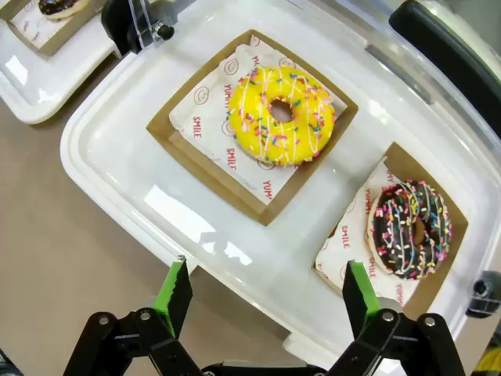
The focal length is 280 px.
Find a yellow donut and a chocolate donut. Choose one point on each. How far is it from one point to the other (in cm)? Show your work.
Yellow donut: pixel (277, 142), depth ~ 22.8 cm
Chocolate donut: pixel (409, 227), depth ~ 22.6 cm
Gap in the image plane ~ 13.9 cm
Depth gap = 22.8 - 22.6 = 0.2 cm
Straight-line distance = sqrt(gap in the image plane**2 + depth gap**2) = sqrt(13.9**2 + 0.2**2) = 13.9 cm
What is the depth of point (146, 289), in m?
0.234
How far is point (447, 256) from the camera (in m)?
0.245
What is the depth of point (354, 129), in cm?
27.3
